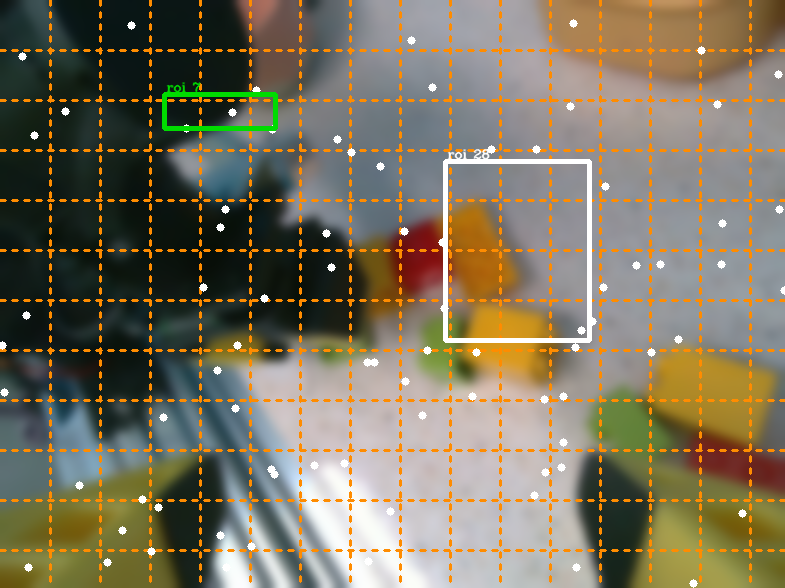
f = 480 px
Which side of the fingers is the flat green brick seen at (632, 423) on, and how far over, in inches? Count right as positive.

4.0

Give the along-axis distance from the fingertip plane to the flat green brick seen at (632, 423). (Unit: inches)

3.7

